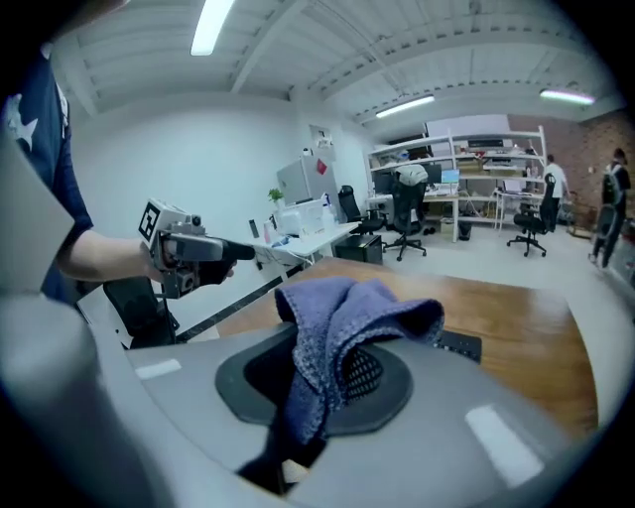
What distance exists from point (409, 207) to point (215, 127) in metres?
2.51

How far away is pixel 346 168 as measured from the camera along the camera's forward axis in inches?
105.18

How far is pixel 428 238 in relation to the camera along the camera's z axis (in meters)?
2.28

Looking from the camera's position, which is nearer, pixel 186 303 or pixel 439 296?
pixel 439 296

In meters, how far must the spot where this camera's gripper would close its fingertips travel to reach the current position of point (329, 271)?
0.54

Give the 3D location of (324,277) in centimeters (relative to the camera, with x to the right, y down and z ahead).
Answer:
(2.4, 11.9, 61.0)

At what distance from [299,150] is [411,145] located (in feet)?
8.13

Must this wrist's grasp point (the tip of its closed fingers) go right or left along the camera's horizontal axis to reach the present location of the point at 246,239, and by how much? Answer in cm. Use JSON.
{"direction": "left", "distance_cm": 85.3}

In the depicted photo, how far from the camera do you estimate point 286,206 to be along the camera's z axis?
47.47 inches

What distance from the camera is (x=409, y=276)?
474 millimetres

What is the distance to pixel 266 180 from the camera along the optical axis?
5.687 feet

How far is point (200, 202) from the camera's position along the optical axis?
128.5 centimetres

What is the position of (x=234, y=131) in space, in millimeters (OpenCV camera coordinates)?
(-999, -1389, 1358)

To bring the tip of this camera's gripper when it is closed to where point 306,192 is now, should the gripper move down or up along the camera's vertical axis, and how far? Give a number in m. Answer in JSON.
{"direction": "up", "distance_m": 0.670}

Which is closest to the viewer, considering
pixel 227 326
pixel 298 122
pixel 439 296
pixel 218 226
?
pixel 439 296

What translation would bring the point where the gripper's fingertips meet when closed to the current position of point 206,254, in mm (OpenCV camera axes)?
(-132, -46, 54)

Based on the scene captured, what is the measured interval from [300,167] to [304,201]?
0.61 meters

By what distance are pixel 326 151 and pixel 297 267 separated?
1925mm

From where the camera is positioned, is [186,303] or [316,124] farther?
[316,124]

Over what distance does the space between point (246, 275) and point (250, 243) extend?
0.48 m

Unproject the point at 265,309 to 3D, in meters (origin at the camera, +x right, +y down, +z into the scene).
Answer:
(-0.190, 0.214, 0.491)

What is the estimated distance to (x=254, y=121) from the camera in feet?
4.84

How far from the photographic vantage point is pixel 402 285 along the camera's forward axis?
445mm

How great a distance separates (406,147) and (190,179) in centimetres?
395.2

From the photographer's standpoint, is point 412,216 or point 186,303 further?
point 412,216

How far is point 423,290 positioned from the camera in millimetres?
396

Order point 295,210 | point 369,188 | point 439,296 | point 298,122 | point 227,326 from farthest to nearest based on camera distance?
point 369,188 → point 298,122 → point 295,210 → point 227,326 → point 439,296
